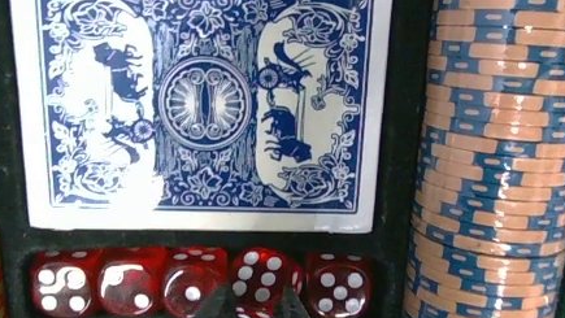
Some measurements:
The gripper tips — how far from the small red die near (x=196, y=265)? 0.8 inches
